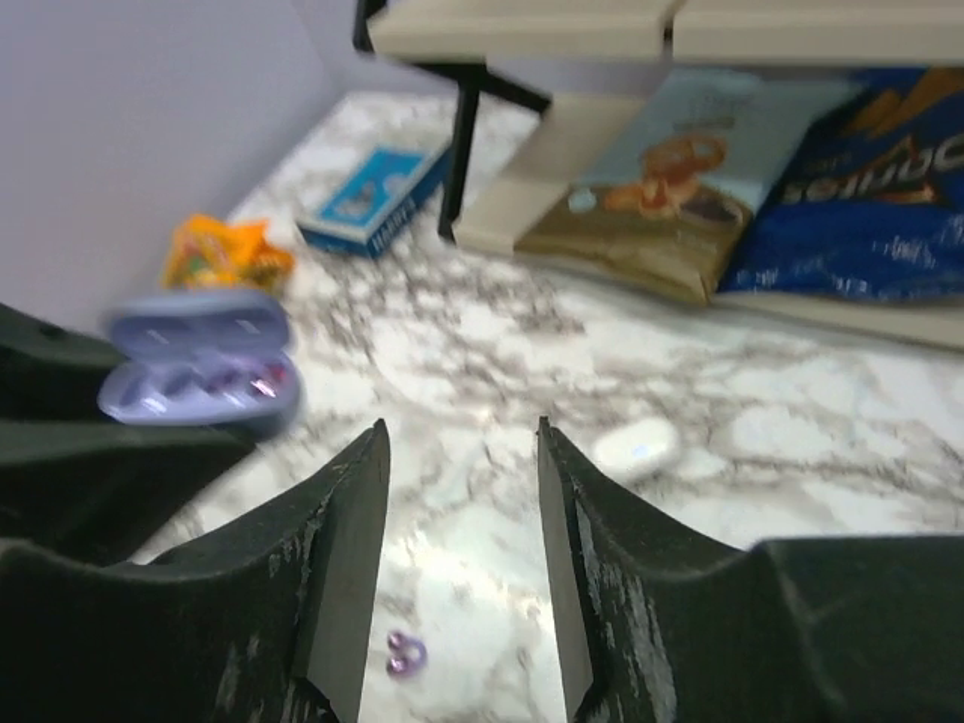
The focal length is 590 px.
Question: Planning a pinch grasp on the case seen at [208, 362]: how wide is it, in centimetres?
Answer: roughly 4.4 centimetres

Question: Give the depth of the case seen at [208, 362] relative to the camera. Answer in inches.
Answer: I'd estimate 8.0 inches.

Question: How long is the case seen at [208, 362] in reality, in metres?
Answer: That's around 0.062 metres.

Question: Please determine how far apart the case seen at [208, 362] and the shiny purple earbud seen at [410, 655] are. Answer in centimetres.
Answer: It comes to 27.6 centimetres.

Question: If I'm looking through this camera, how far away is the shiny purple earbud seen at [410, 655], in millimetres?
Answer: Depth: 393 millimetres.

